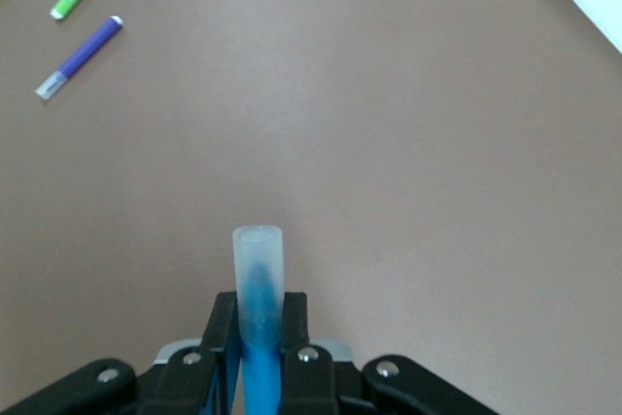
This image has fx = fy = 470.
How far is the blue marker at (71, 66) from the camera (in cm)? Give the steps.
True size ≈ 13.1 cm
Opposite edges: (41, 97), (119, 18)
Size in the image = √((119 − 41)² + (97 − 18)²) = 111 px
Distance = focal length × true size ÷ size in the image = 470 × 13.1 ÷ 111 = 55.5 cm
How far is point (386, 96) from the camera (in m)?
0.491
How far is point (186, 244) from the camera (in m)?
0.450
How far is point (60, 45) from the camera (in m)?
0.585
